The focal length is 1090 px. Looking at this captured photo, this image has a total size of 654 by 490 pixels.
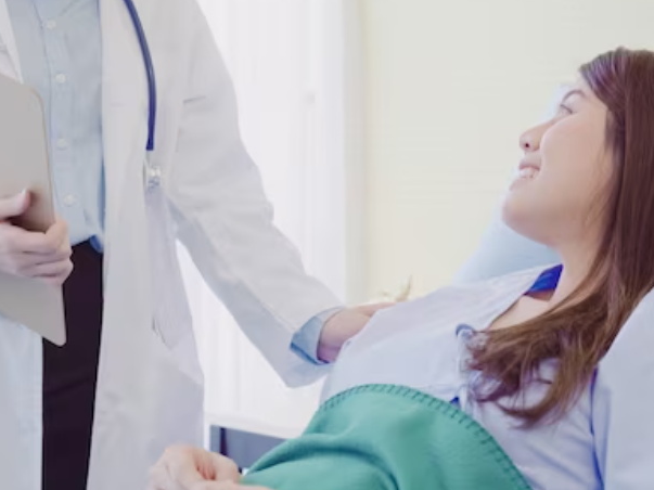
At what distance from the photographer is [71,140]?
1468 mm

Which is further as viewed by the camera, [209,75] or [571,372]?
[209,75]

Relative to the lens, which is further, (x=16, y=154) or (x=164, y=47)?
(x=164, y=47)

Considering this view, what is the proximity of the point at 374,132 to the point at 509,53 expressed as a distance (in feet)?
1.47

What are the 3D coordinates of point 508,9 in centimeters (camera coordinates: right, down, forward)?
(41, -54, 248)

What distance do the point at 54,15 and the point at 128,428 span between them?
1.86 ft

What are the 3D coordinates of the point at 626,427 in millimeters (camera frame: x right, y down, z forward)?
(301, 184, 1094)

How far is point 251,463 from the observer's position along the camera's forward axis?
2202 mm

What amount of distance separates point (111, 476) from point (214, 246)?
362 millimetres

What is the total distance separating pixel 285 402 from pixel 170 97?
1393mm

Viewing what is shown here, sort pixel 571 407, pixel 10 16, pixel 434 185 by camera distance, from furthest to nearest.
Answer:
pixel 434 185
pixel 10 16
pixel 571 407

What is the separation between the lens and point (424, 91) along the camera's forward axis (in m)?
2.67

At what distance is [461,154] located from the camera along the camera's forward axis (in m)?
2.58

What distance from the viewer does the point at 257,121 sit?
2784mm

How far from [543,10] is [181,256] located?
1.03 metres

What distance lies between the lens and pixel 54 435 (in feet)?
4.81

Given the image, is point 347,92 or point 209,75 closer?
point 209,75

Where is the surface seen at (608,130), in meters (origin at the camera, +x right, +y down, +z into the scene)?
(0.34, -0.14, 1.31)

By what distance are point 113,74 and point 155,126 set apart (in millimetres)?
104

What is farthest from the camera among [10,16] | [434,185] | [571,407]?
[434,185]

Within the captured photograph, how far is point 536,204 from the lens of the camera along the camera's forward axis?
130 centimetres

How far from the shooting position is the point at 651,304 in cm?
117

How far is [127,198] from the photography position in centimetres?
147
